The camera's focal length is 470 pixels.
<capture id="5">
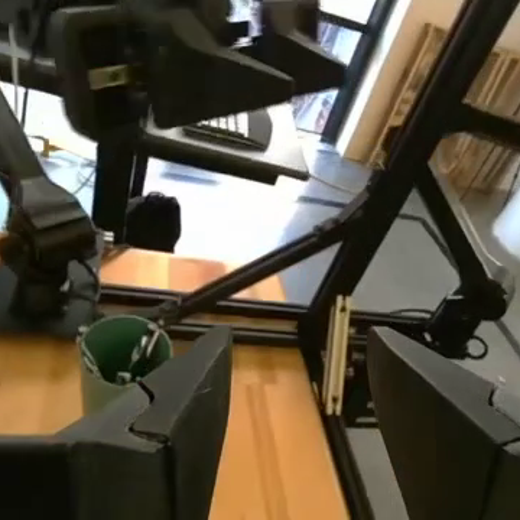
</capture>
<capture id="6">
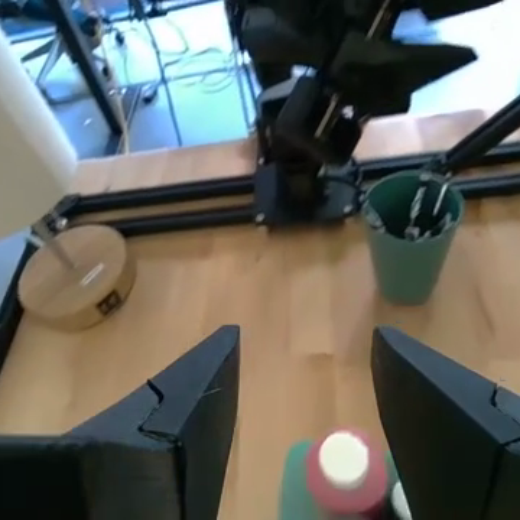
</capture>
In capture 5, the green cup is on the left.
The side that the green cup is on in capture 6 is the right.
